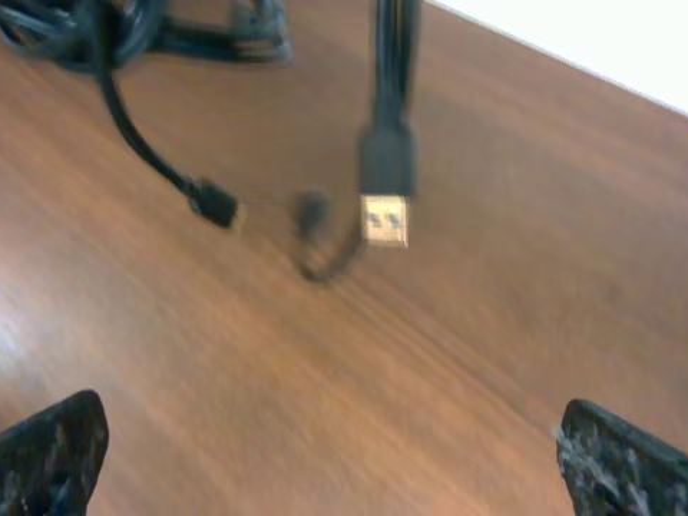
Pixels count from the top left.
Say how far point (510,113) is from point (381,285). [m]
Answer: 0.263 metres.
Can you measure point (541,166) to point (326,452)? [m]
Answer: 0.356 metres.
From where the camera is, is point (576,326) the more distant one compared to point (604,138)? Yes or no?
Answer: No.
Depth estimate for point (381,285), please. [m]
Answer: 0.426 metres.
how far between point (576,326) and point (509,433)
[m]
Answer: 0.115 metres.
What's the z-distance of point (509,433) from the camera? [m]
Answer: 0.364 metres.
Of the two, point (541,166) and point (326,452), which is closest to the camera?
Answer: Point (326,452).
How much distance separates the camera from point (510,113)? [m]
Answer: 0.526 metres.
